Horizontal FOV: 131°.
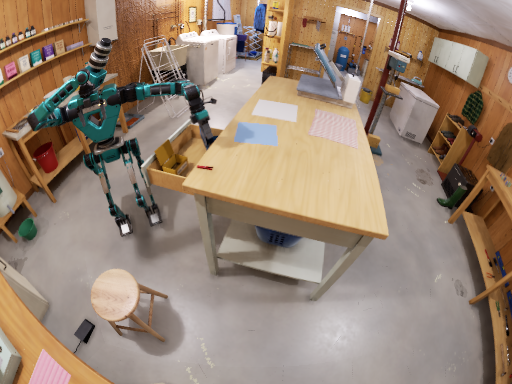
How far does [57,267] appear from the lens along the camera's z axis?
1280 mm

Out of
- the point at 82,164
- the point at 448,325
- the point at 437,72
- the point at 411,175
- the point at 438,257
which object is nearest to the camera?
the point at 448,325

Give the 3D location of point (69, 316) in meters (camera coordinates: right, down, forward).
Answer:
(-1.363, 0.910, 1.043)

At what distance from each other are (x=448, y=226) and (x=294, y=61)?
4503mm

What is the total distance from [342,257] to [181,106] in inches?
132.41

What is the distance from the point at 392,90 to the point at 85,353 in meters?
3.92

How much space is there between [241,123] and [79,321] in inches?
69.67

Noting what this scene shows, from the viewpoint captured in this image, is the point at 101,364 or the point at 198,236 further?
the point at 198,236

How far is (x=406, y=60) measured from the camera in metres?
1.89

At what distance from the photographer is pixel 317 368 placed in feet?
3.44

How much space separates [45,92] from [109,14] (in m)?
1.29

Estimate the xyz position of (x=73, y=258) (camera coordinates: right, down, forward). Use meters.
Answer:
(-1.530, 0.558, 1.375)

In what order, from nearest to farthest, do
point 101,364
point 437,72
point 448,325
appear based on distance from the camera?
point 101,364
point 448,325
point 437,72

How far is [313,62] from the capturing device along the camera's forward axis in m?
4.40

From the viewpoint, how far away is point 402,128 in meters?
3.23

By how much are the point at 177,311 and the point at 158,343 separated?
0.857ft

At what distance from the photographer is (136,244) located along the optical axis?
5.170 ft

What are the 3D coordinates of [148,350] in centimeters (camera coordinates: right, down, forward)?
(-67.3, 99.2, 103.7)

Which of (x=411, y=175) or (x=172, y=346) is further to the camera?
(x=411, y=175)

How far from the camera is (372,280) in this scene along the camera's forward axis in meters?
1.50

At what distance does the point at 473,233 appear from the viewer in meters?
1.60

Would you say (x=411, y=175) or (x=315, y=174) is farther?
(x=411, y=175)

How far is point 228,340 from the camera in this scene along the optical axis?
3.823 feet
